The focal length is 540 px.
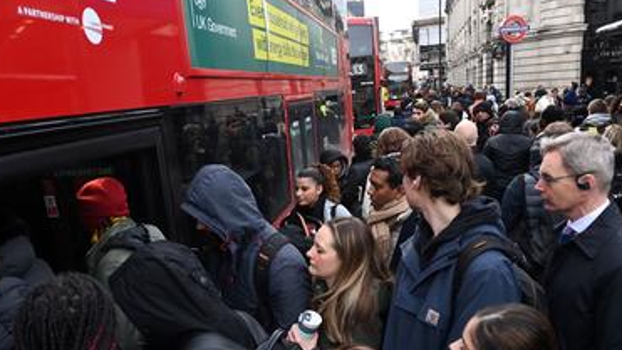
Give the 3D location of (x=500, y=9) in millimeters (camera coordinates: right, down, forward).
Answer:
(11162, -9780, 32351)

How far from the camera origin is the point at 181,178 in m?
2.92

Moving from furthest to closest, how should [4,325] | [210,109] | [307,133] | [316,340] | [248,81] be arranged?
1. [307,133]
2. [248,81]
3. [210,109]
4. [316,340]
5. [4,325]

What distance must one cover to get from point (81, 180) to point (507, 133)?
458 cm

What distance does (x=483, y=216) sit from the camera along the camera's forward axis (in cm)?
233

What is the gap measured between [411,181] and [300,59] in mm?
4328

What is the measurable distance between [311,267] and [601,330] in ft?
4.36

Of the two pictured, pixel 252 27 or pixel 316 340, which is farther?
pixel 252 27

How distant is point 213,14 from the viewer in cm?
347

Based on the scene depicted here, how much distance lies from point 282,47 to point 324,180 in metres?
1.48

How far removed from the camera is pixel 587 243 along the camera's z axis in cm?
234

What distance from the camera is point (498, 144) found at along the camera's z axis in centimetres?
555

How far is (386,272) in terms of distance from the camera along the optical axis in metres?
2.86

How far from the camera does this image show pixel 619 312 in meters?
2.15

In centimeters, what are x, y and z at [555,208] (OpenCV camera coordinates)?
(116, 16, 257)

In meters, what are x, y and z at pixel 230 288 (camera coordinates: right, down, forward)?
(-0.43, 0.61, 2.81)

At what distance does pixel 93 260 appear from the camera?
2.57 m

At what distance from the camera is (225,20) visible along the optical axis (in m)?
3.70

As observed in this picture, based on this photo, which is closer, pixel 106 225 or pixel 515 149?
pixel 106 225

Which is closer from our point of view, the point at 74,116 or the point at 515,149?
the point at 74,116

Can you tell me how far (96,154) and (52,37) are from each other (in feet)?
1.46

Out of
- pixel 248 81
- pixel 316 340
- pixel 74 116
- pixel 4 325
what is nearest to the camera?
pixel 4 325

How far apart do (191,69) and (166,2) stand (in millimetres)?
408
